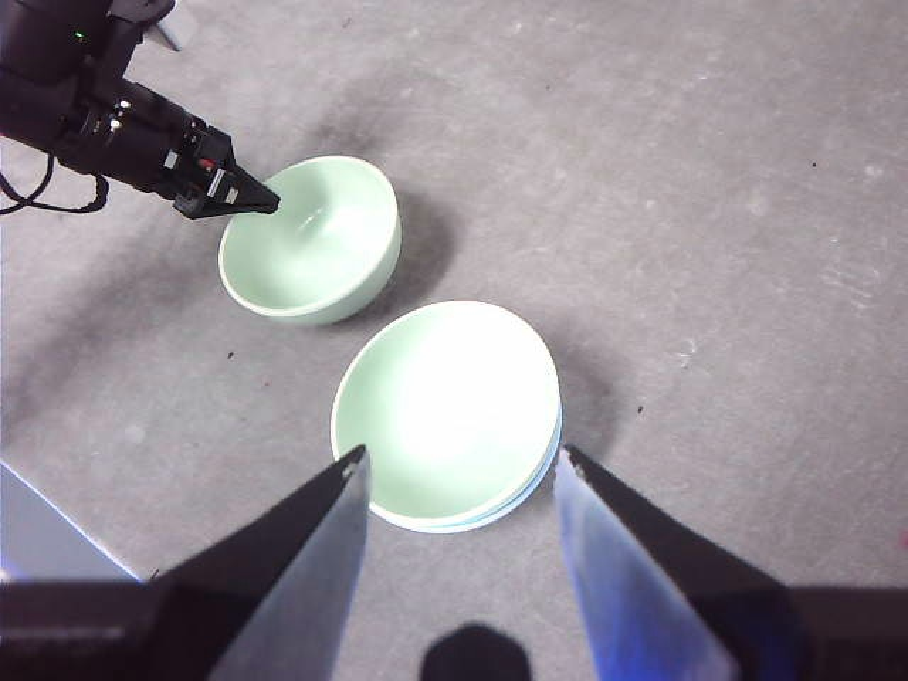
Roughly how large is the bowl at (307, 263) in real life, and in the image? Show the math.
Real size ~ 12.8 cm
Edge pixels: (222, 240), (399, 240)
Size in the image = 399 - 222 = 177 px
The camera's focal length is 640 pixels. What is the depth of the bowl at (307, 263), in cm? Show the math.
Depth = focal length * real size / size in the image = 640 * 12.8 / 177 = 46.3 cm
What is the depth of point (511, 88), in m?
0.570
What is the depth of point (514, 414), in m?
0.394
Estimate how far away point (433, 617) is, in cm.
37.6
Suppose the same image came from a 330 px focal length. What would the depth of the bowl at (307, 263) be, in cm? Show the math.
Depth = focal length * real size / size in the image = 330 * 12.8 / 177 = 23.9 cm
